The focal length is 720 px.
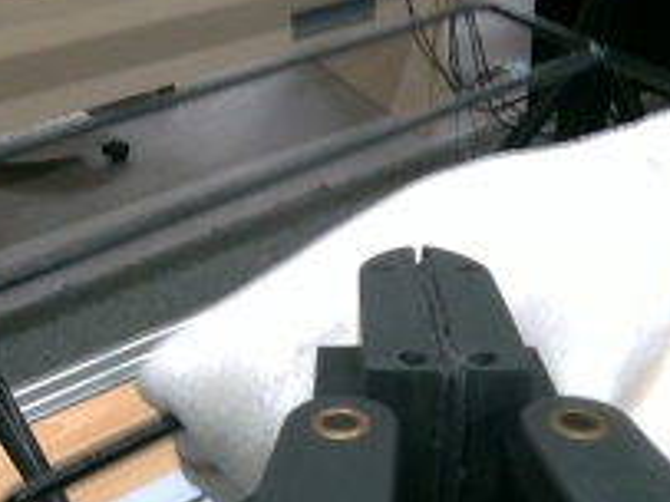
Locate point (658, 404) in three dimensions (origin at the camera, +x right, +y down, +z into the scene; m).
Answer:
(0.053, 0.025, 0.116)

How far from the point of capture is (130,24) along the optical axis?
4.296 ft

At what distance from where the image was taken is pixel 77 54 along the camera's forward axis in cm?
128.7

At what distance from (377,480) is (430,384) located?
19mm

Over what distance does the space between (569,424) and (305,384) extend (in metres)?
0.046

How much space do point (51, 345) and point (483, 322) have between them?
1.354 metres

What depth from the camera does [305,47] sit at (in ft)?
5.052

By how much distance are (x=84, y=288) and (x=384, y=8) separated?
0.886m

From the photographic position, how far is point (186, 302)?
1401 mm

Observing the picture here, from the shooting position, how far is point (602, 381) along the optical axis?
11.0cm

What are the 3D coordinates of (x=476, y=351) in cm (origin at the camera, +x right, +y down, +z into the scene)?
(1.6, 1.1, 8.1)

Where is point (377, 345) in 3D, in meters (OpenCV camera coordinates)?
(0.005, 0.011, 0.083)

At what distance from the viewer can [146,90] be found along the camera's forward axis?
1.397 meters

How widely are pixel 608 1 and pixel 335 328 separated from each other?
1533 mm

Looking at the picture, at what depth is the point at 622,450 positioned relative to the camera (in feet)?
0.209

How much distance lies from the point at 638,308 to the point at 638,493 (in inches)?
2.48

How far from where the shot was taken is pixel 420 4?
5.377 ft

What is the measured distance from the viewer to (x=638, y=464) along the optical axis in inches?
2.44
